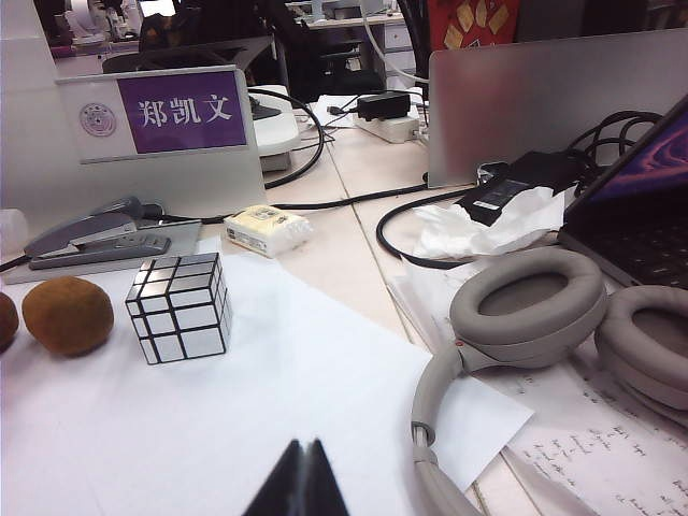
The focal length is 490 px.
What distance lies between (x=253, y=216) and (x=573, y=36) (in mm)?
449

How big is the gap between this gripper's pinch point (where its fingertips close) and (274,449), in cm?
20.7

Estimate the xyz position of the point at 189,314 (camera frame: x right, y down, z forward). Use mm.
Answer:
(-113, 41, 344)

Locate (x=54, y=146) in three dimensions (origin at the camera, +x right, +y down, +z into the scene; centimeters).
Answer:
(-31.9, -11.8, 53.0)

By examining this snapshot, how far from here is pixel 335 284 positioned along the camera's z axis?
0.442 m

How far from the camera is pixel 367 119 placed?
2.770 ft

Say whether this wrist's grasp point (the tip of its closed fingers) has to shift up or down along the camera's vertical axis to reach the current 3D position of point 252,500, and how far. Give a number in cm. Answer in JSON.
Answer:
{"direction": "down", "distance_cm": 9.1}

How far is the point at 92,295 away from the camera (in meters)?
0.372

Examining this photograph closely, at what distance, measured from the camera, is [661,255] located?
38.8 cm

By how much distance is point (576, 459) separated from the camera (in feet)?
0.842

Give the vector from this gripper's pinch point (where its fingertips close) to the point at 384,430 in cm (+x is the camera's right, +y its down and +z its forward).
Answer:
(2.9, 6.7, 19.6)

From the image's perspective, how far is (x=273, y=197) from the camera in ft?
2.114

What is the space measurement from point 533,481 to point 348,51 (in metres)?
3.666

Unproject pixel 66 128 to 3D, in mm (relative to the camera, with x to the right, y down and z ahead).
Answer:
(-302, -136, 522)

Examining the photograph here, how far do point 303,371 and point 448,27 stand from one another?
0.426 meters

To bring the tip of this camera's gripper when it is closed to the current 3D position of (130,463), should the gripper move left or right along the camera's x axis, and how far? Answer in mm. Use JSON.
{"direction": "left", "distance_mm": 118}

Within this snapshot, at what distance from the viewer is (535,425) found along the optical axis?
282 millimetres

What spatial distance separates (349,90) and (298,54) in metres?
0.435

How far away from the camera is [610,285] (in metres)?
0.391

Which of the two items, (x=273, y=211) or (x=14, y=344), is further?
(x=273, y=211)

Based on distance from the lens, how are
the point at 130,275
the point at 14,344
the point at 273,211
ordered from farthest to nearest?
the point at 273,211 > the point at 130,275 > the point at 14,344

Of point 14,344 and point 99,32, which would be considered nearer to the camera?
point 14,344

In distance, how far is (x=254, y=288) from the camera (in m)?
0.444

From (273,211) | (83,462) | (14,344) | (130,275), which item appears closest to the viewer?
(83,462)

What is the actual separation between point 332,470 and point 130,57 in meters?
0.641

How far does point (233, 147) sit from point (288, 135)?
0.476 feet

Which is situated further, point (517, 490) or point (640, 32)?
point (640, 32)
